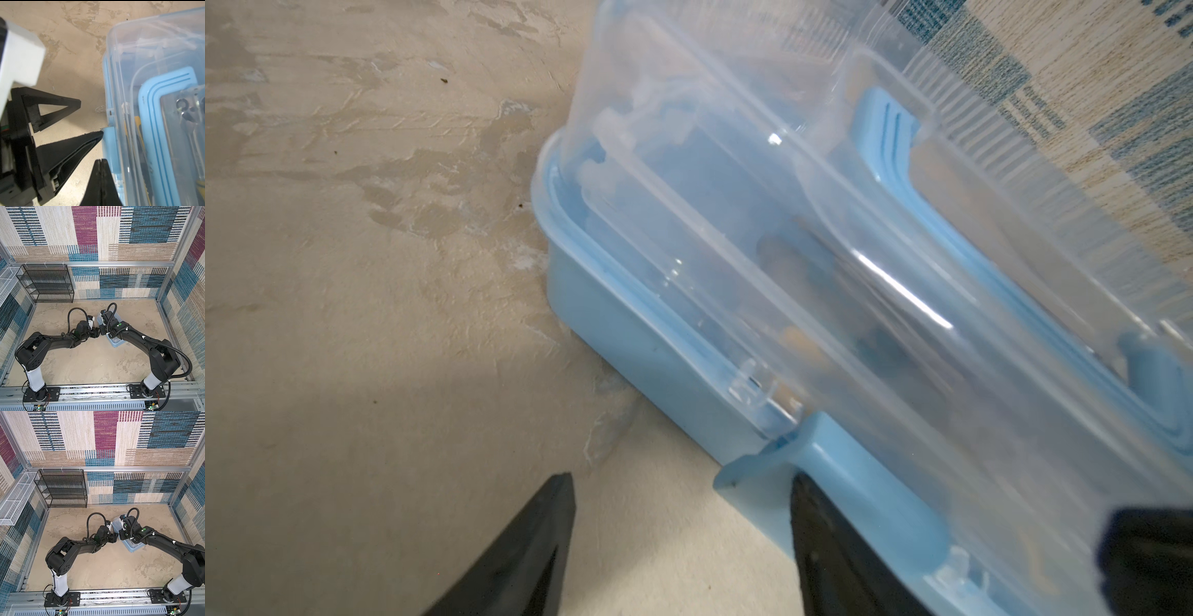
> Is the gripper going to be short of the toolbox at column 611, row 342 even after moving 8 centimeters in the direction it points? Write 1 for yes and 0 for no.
0
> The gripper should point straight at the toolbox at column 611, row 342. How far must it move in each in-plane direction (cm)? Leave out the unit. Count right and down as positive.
(-2.7, -0.9)
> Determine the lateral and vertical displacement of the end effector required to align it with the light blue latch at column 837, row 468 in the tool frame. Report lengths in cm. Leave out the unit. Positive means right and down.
(+4.1, -1.0)
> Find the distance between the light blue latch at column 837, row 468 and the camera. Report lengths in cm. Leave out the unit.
9.0
